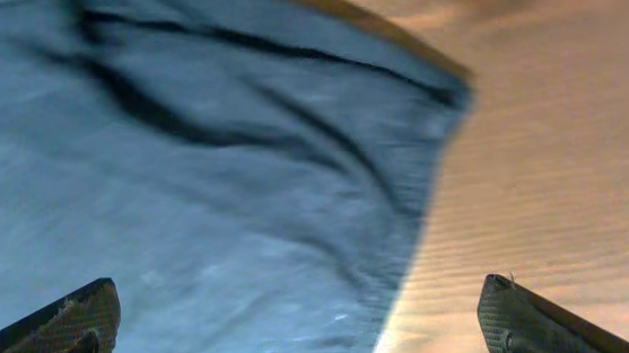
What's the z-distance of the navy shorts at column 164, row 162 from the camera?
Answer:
8 inches.
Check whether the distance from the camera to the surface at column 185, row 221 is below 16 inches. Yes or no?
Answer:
Yes.
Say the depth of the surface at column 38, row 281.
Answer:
9 inches.
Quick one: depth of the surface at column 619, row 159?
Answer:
7 inches.
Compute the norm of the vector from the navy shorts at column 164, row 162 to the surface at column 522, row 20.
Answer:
7 inches.
